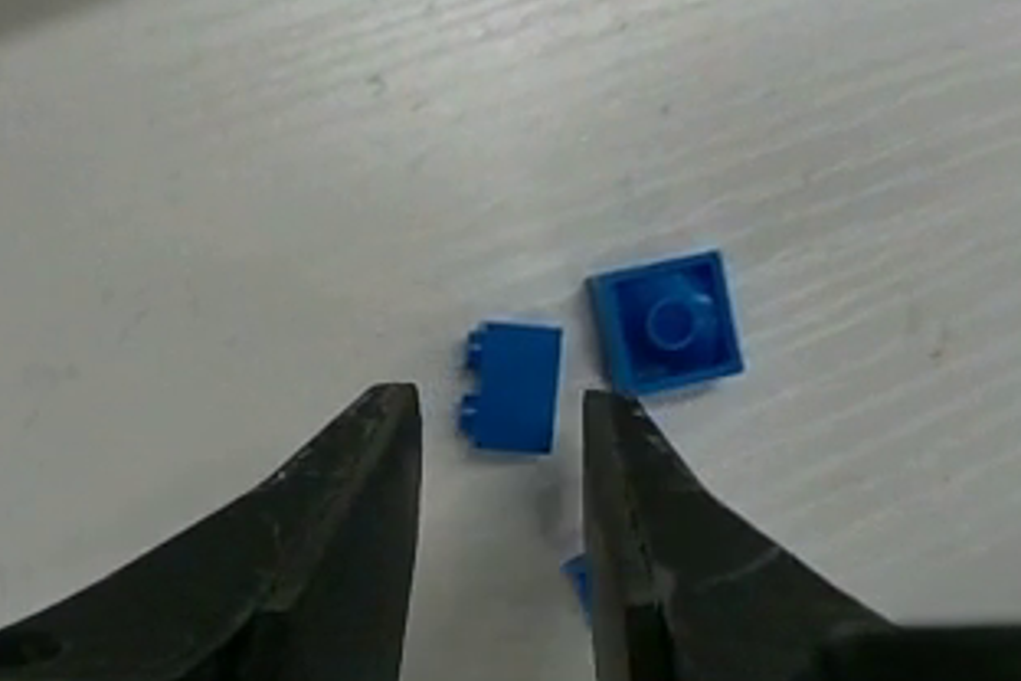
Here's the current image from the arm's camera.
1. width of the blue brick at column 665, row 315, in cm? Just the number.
1.7
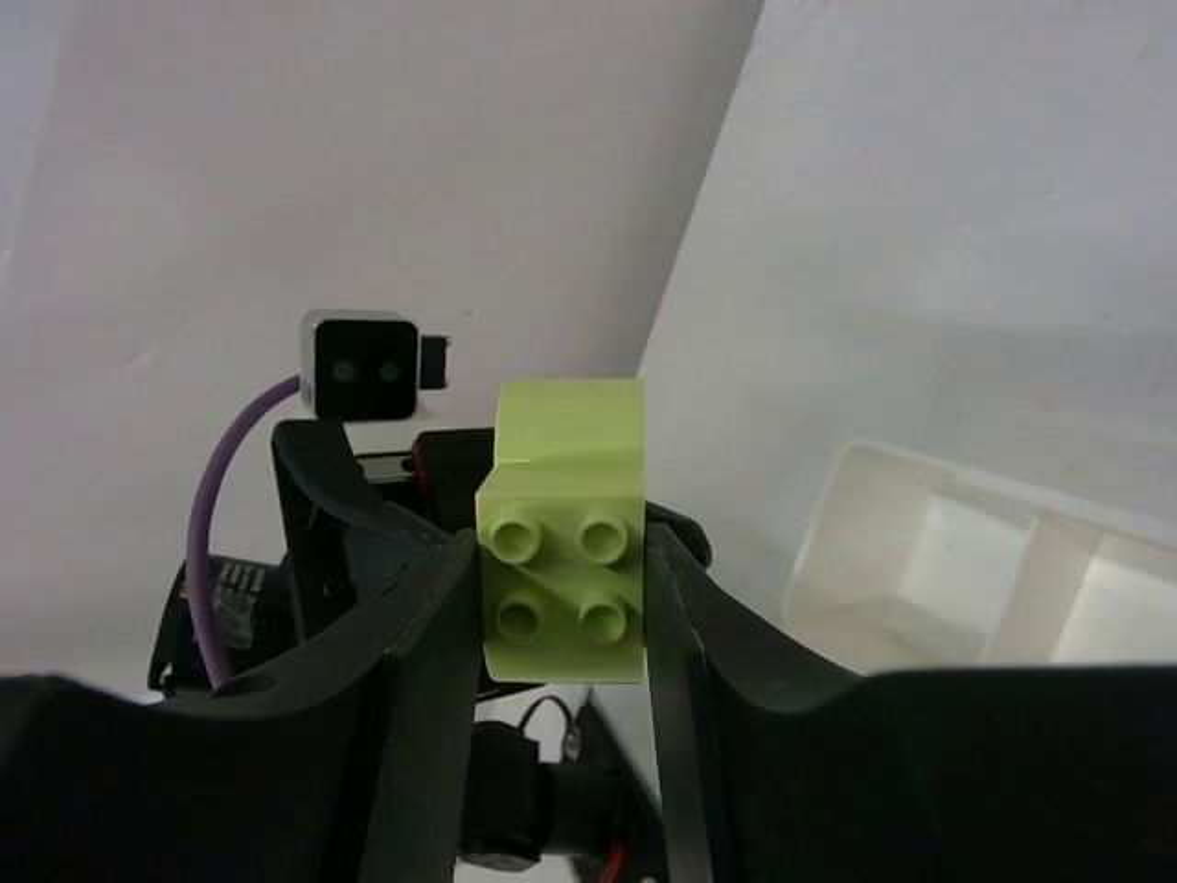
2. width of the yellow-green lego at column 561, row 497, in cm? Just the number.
3.0
